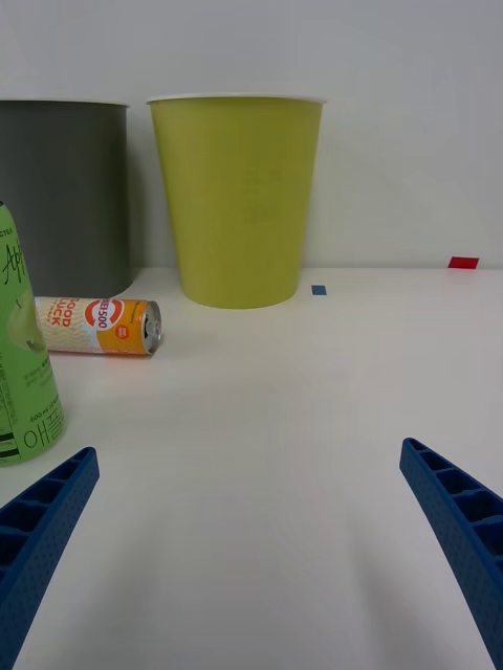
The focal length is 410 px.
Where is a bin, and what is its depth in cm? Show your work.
Location: (239, 200)
Endpoints: (235, 95), (235, 309)
Apparent size = 309 - 95 = 214 px
Actual size ≈ 23.0 cm
Depth = focal length * actual size / apparent size = 410 * 23.0 / 214 = 44.1 cm
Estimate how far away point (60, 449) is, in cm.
28.7
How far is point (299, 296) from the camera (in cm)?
54.7
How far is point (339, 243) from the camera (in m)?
0.645
